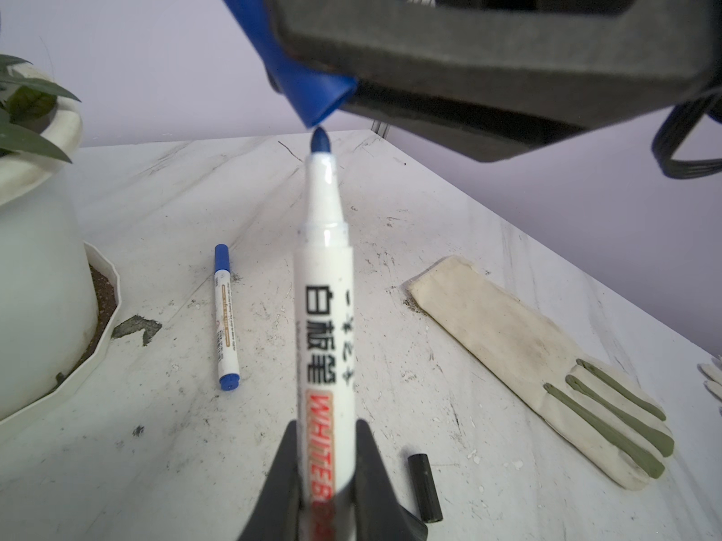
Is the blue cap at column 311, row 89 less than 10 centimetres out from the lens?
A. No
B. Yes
B. Yes
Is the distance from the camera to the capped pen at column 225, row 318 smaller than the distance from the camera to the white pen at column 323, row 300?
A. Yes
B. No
B. No
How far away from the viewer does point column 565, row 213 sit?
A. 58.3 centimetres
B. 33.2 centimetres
A. 58.3 centimetres
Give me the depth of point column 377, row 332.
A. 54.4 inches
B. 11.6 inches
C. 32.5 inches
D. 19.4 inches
B. 11.6 inches
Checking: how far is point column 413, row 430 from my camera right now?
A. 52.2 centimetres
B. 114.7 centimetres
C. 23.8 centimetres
C. 23.8 centimetres
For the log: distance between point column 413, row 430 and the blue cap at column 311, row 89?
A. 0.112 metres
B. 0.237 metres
B. 0.237 metres
